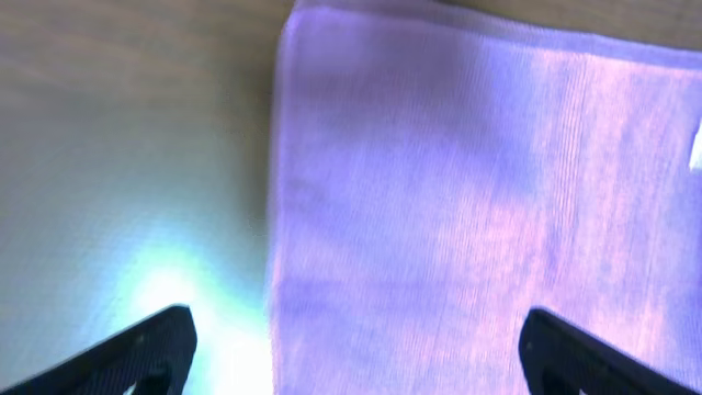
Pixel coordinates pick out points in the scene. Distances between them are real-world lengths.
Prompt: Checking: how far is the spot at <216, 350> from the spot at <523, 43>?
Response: I get 23.1 cm.

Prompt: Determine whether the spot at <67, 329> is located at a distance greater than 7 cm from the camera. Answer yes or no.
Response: yes

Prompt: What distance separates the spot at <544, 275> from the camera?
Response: Roughly 21.8 cm.

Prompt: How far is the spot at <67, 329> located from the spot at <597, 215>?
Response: ~29.6 cm

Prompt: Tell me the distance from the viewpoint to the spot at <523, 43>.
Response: 19.2 cm.

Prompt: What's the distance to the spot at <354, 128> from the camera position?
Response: 18.0 cm or so.

